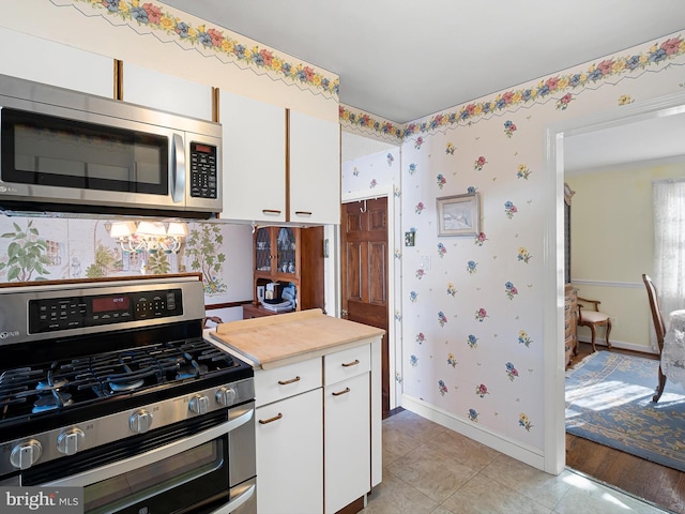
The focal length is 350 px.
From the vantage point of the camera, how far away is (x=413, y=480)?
210 centimetres

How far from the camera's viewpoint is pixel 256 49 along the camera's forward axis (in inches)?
71.6

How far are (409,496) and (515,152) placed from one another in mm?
2203

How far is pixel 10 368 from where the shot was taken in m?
1.27

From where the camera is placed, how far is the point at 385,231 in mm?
3148

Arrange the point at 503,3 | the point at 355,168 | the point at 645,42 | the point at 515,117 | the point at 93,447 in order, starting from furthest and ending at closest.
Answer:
the point at 355,168 > the point at 515,117 > the point at 645,42 > the point at 503,3 > the point at 93,447

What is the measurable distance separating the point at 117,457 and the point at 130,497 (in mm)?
167

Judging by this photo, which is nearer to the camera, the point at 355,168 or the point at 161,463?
the point at 161,463

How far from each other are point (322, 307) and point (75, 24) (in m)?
2.19

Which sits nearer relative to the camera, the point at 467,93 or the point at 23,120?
the point at 23,120

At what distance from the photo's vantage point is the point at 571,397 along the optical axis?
3.22m

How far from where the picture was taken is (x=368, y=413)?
1848 millimetres

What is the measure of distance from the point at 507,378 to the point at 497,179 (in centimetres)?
136

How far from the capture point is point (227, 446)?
1338 mm

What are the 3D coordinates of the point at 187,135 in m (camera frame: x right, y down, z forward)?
(-0.63, -0.50, 1.43)

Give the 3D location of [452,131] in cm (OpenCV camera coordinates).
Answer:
(83, -95, 265)

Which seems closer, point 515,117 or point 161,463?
point 161,463

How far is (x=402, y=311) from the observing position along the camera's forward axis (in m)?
3.04

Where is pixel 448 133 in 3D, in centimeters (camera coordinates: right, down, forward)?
(82, -95, 267)

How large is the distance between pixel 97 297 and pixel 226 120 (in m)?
0.94

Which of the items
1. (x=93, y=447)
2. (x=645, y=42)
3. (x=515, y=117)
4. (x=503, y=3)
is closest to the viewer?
(x=93, y=447)

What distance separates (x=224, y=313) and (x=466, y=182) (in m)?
1.96

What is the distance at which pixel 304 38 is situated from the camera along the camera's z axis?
176cm
